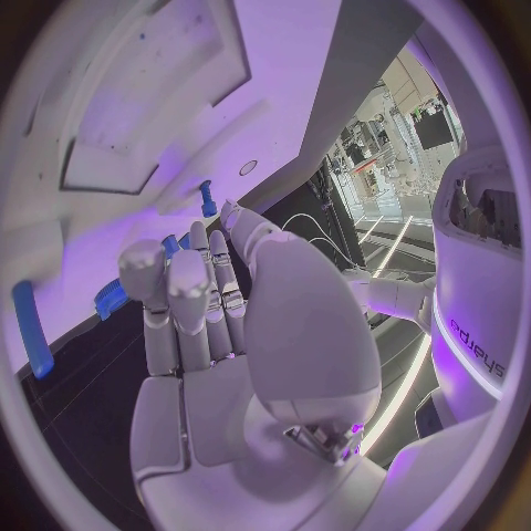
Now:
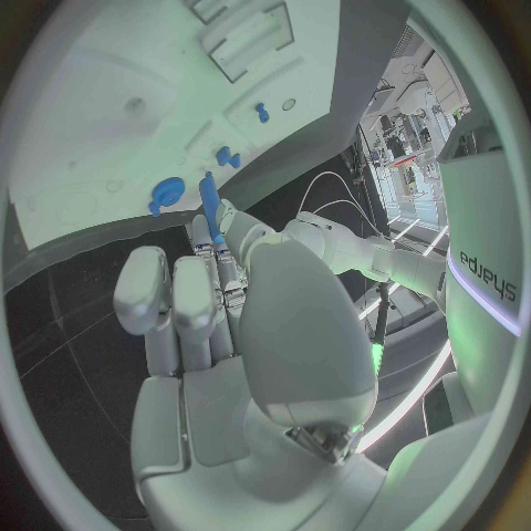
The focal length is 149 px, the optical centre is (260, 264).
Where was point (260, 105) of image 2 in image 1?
[206, 182]
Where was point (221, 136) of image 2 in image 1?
[160, 231]
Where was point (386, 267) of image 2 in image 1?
[366, 298]
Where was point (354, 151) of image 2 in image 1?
[321, 176]
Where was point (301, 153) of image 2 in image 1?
[265, 196]
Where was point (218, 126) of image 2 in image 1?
[151, 226]
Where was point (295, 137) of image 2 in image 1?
[258, 189]
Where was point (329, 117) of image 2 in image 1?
[296, 160]
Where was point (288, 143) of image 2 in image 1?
[249, 196]
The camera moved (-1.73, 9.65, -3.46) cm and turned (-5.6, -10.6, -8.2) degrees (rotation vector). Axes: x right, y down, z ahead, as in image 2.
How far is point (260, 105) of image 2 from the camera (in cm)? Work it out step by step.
In image 1: (206, 182)
Lens distortion: too large to triangulate
Depth by eye ≈ 15.5 cm
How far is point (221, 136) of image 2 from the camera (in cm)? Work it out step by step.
In image 1: (160, 231)
Lens distortion: too large to triangulate
Depth by eye ≈ 18.6 cm
